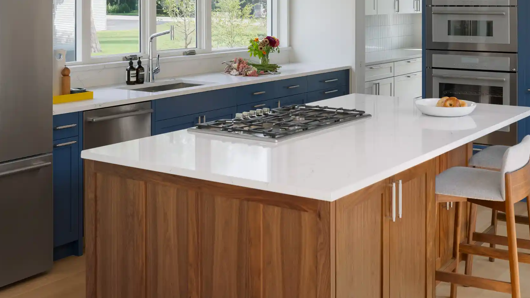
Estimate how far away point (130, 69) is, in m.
5.082
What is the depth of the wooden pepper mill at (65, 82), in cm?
434.4
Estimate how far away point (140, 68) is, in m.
5.098
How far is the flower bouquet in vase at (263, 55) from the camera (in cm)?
599.2
